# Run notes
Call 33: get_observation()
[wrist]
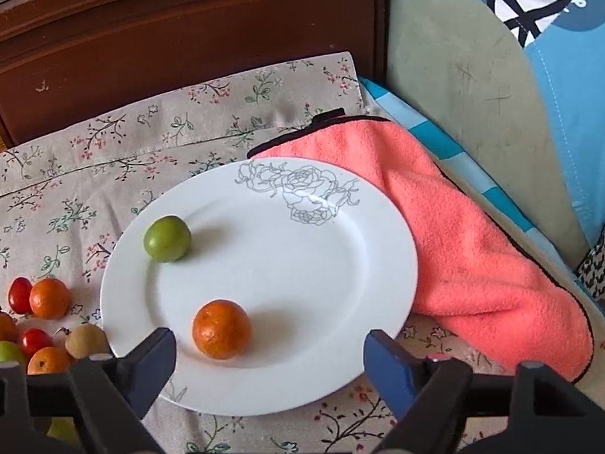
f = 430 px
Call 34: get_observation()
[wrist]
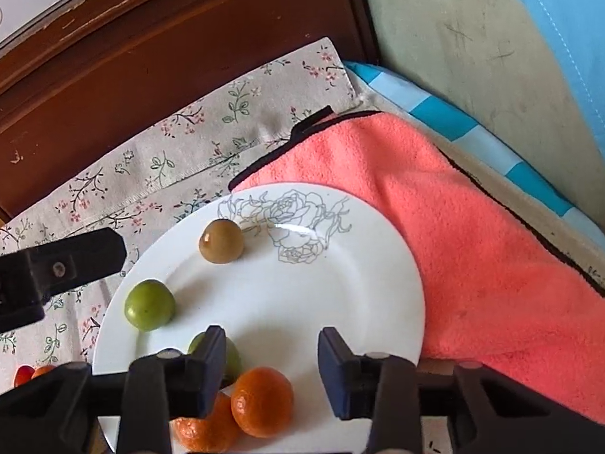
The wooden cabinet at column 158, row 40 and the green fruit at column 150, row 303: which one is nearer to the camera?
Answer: Pretty sure it's the green fruit.
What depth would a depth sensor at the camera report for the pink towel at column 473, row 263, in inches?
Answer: It's about 7.9 in away.
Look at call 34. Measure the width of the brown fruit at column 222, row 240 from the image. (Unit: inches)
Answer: Around 1.2 in across.
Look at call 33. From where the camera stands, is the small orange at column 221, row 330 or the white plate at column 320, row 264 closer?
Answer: It's the small orange.
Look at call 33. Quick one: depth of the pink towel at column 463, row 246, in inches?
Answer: Around 10.0 in.
